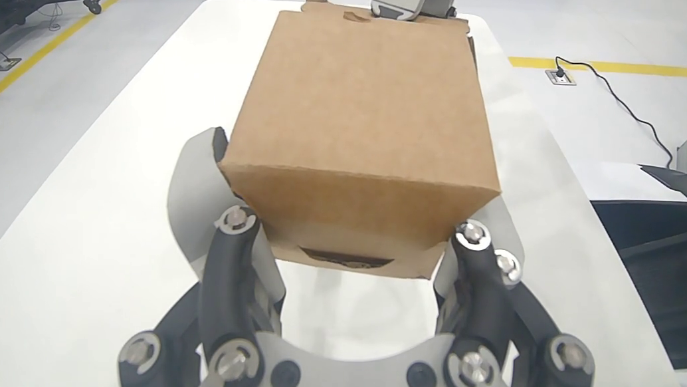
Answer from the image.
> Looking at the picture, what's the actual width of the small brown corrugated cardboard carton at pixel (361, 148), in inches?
2.9 in
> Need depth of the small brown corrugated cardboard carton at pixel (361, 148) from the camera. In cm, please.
8.9 cm
